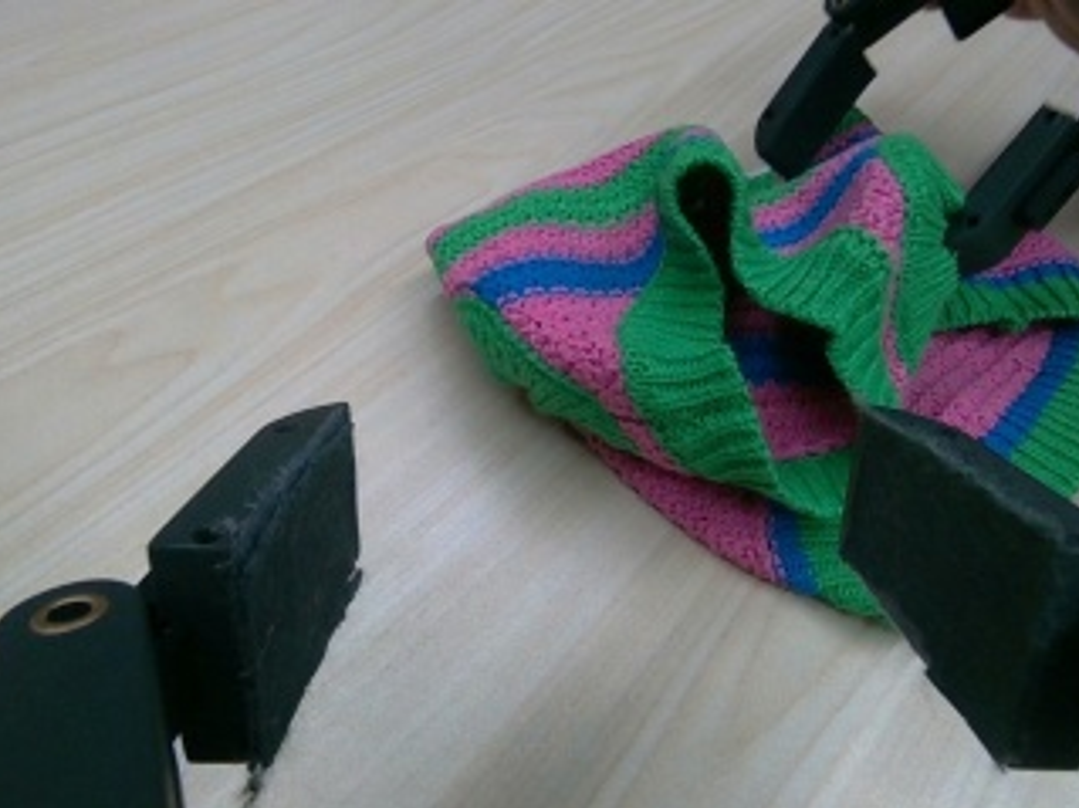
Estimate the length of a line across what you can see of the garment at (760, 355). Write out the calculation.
Actual size ≈ 10.9 cm
Endpoints: (651, 501), (919, 144)
Size in the image = √((919 - 651)² + (501 - 144)²) = 446 px
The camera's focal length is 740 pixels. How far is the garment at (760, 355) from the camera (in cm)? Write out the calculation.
Distance from the camera = focal length × actual size / size in the image = 740 × 10.9 / 446 = 18.1 cm
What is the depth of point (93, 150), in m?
0.261
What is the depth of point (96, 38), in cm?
31.1
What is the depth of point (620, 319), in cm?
16.7
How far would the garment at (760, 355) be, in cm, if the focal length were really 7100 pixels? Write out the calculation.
Distance from the camera = focal length × actual size / size in the image = 7100 × 10.9 / 446 = 173.5 cm
